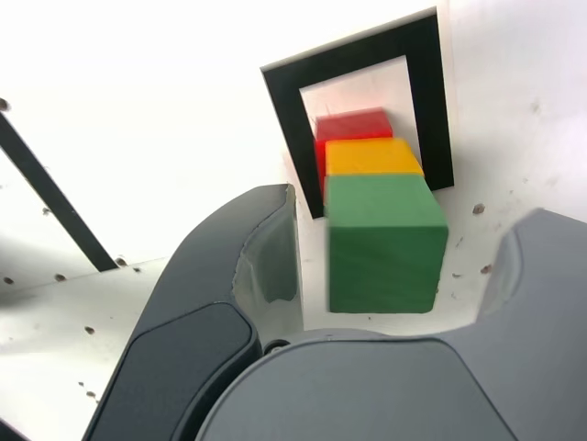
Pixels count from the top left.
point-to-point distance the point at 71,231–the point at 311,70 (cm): 22.2
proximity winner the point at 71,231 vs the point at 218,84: point at 218,84
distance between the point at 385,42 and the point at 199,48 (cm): 10.3
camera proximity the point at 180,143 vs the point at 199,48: point at 199,48
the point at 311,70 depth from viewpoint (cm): 20.3
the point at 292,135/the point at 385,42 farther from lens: point at 292,135
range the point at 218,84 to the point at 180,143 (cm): 4.8
